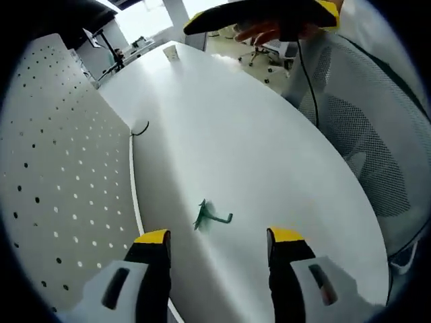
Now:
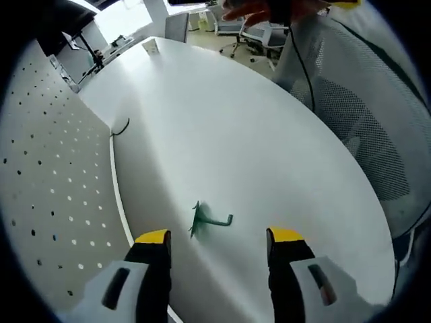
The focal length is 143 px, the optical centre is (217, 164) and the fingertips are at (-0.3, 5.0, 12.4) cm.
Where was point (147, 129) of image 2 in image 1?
[165, 133]
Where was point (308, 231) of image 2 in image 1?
[308, 233]
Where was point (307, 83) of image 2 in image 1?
[313, 99]
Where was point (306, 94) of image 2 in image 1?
[313, 109]
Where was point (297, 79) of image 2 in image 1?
[304, 95]
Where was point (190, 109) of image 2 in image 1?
[205, 118]
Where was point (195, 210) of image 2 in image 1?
[201, 207]
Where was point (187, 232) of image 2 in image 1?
[192, 226]
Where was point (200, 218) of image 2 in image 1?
[205, 214]
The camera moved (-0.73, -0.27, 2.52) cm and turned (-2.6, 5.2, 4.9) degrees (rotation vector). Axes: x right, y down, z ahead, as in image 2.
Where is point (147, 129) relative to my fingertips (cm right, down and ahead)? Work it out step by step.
Same point in image 1: (165, 133)
Lens distortion: too large to triangulate
Depth ≈ 24.3 cm
Right of the camera ≈ -13.4 cm
Down from the camera ≈ -6.6 cm
From the fingertips = (right, down, depth) − fingertips = (-13.4, -6.6, 24.3) − (-0.3, 5.0, 12.4) = (-13.1, -11.6, 11.9) cm
Is that point where the fingertips would close? no
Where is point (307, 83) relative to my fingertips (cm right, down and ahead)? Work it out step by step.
Same point in image 1: (313, 99)
Lens distortion: large, but it mostly cancels out here
Without the rotation = (313, 99) rotated by (2.6, -5.2, -4.9) degrees = (291, 87)
Shift in x = 291 − 307 = -16 px
Pixels from centre = 291 − 217 = 74 px
Depth = (focal length × move right − pixels from centre × move ahead) / shift = (143 × (-0.73) − 74 × 2.52) / (-16) = (-104.39 − 186.48) / (-16) = -290.87 / (-16) = 18.2 cm
Right of the camera ≈ 15.8 cm
Down from the camera ≈ -14.2 cm
From the fingertips = (right, down, depth) − fingertips = (15.8, -14.2, 18.2) − (-0.3, 5.0, 12.4) = (16.1, -19.2, 5.8) cm
Is that point where the fingertips would close? no
